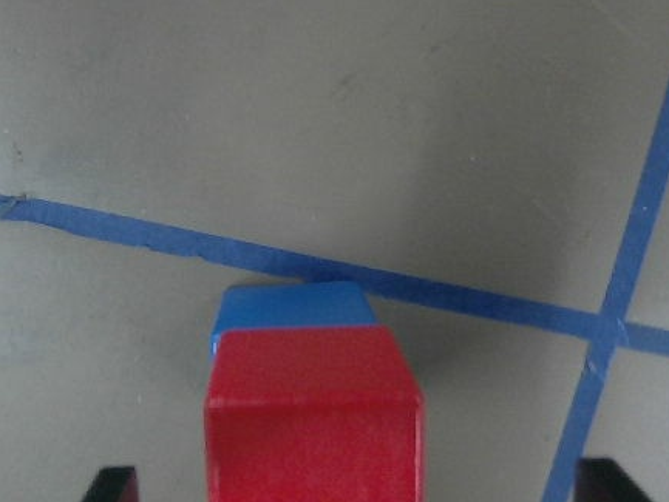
i need the depth for the surface at [383, 198]
Reply in plain English.

The surface at [383, 198] has a depth from the camera of 250 mm.

how far away is the surface at [482, 462] from the camera in this shot
Reply in plain English.

In this image, the depth of the surface at [482, 462] is roughly 276 mm.

Looking at this photo, what's the depth of the surface at [577, 54]? Reply in plain English.

The surface at [577, 54] appears at a camera distance of 244 mm.

